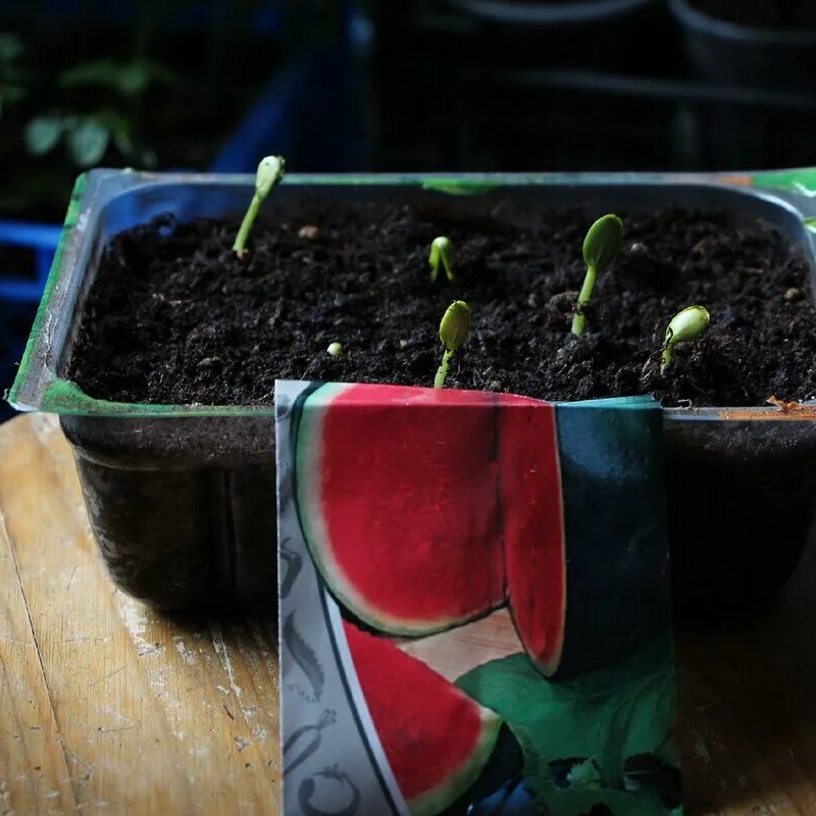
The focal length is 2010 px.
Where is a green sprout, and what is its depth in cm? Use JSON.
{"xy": [596, 261], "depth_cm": 45.7}
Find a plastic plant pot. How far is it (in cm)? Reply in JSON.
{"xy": [222, 455], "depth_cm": 41.2}
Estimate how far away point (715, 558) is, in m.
0.431
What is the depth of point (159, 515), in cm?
42.4
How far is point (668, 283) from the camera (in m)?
0.481
